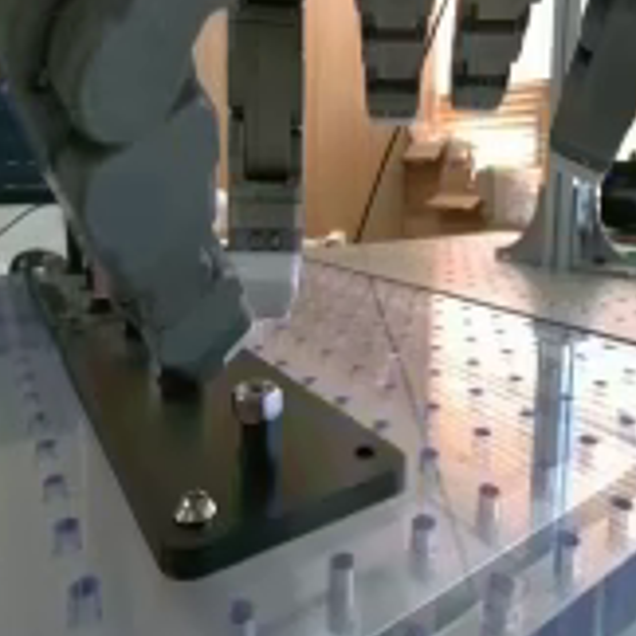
<question>What's the camera's distance to the small nut at (257,398)? Tell me briefly.</question>
<answer>I'd say 147 millimetres.</answer>
<question>Depth to point (288,433), please. Tell me briefly.</question>
<answer>Depth: 163 millimetres.</answer>
<question>I'd like the distance from the camera to point (422,583). Tell me briefly.</question>
<answer>Its depth is about 115 millimetres.</answer>
<question>What's the z-distance of point (327,359) from the camera? Tell me briefly.</question>
<answer>Roughly 250 millimetres.</answer>
<question>the depth at point (237,465)? Tell me briefly.</question>
<answer>Around 147 millimetres.</answer>
